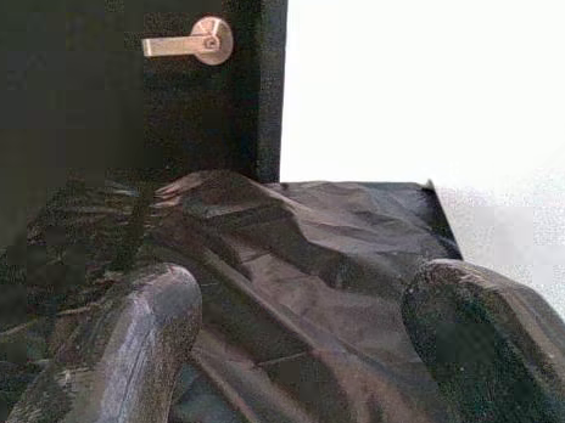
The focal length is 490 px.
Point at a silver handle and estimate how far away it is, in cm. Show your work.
Location: (210, 40)
Edges: (143, 41), (233, 41)
Size in pixels = 233 - 143 = 90 px
Physical size: about 13.1 cm
Distance = focal length * physical size / size in pixels = 490 * 13.1 / 90 = 71.3 cm
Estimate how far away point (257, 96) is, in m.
0.682
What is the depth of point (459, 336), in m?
0.082
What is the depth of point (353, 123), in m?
0.687
